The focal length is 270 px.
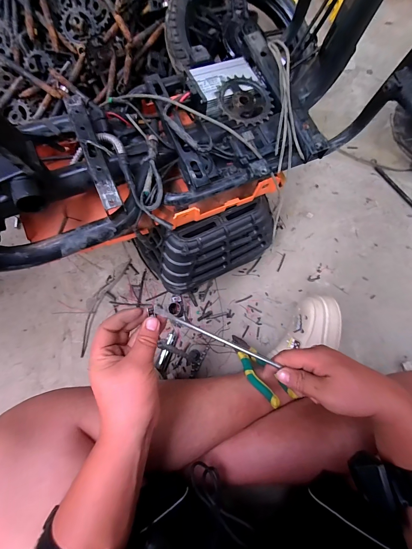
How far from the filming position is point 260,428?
0.46 metres

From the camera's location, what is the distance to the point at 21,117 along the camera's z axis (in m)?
0.69

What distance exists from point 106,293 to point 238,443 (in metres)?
0.41

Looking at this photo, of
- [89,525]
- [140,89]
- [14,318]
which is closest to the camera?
[89,525]

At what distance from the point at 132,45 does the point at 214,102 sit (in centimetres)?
44.4

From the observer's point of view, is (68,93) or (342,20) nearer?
(342,20)

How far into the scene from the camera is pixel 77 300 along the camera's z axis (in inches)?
24.14

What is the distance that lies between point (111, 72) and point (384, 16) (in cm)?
91.8

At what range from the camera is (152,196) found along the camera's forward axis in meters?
0.38

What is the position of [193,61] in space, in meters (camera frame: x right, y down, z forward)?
(-0.020, -0.332, 0.419)

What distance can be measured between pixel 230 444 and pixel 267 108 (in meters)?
0.54

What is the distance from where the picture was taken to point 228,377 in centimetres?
49.2

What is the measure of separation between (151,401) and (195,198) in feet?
0.86

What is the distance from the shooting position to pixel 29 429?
0.32 m

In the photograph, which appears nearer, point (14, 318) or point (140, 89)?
point (140, 89)

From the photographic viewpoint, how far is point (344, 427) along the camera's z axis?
0.40 meters

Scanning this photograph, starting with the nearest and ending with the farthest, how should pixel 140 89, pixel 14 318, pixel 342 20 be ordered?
pixel 342 20 < pixel 140 89 < pixel 14 318

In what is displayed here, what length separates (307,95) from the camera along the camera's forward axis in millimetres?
412

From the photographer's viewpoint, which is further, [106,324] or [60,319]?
[60,319]

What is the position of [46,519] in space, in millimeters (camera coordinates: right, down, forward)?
(-159, 246, 269)

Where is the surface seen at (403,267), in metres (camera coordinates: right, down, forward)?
(0.493, -0.017, 0.670)

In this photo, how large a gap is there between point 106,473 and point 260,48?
0.59 metres

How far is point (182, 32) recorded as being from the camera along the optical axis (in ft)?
2.04
